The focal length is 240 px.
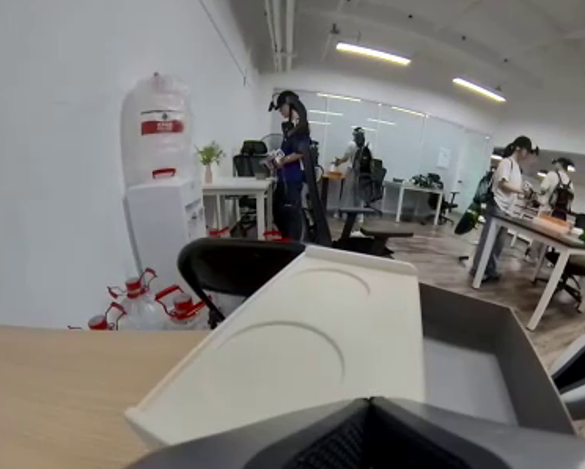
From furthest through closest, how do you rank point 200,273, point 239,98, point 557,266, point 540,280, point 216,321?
1. point 239,98
2. point 540,280
3. point 557,266
4. point 216,321
5. point 200,273

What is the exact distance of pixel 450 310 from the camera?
0.732ft

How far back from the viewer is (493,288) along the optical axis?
69.56 inches

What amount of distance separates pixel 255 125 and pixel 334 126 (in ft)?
4.62

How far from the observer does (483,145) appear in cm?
403.9

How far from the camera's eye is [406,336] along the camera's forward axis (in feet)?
0.47

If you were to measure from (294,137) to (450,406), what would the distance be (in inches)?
42.87

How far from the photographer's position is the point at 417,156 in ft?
14.25

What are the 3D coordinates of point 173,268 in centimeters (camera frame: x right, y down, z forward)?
(-58.8, 14.7, 116.4)

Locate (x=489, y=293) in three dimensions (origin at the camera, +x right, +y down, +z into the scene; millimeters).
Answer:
(1855, 500, 1686)

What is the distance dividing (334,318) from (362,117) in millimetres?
4892

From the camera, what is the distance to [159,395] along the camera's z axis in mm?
100

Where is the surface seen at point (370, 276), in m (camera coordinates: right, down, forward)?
(0.081, 0.043, 0.237)

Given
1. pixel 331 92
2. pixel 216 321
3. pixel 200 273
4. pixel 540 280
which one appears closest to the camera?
pixel 200 273

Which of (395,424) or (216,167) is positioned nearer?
(395,424)

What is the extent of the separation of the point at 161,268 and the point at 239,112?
2708 mm

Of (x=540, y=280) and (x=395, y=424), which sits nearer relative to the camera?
(x=395, y=424)

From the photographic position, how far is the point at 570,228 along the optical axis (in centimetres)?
117.7

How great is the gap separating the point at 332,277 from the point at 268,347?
0.11m

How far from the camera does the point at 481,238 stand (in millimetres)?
1741

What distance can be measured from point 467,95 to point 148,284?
19.243 ft

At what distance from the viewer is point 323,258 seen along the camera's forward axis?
0.28m

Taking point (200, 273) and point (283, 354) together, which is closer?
point (283, 354)
